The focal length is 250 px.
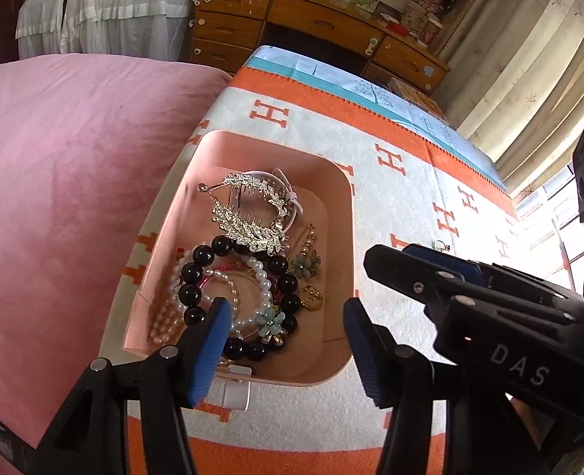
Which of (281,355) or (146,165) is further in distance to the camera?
(146,165)

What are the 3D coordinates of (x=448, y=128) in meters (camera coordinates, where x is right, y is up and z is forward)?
(0.384, 0.264, 0.492)

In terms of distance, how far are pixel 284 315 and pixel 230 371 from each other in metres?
0.05

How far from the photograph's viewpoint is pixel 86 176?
0.31 m

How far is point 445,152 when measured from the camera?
408 millimetres

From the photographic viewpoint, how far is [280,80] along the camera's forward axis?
1.113 ft

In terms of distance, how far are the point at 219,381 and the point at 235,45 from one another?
1.27 m

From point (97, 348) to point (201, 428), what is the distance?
20.1 centimetres

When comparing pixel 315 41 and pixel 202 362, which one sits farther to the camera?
pixel 315 41

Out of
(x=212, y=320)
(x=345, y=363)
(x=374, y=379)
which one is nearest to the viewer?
(x=374, y=379)

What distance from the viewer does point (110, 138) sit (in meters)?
0.35

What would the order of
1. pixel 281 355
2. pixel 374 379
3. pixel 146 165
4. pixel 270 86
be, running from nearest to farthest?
pixel 374 379
pixel 281 355
pixel 270 86
pixel 146 165

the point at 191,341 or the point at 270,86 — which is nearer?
the point at 191,341

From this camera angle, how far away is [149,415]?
0.145 ft

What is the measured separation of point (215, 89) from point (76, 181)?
1.160 ft

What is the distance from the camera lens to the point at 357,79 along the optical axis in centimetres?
43.8

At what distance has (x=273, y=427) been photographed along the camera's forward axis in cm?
14.4

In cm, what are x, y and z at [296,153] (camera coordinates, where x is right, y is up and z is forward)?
(0.4, 7.1, 20.8)

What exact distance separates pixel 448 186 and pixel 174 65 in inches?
26.64

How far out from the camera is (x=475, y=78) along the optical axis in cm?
68.0

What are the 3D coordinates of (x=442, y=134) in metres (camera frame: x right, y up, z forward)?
(0.334, 0.226, 0.455)

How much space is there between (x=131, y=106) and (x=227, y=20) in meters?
0.81

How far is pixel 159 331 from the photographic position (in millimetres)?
144
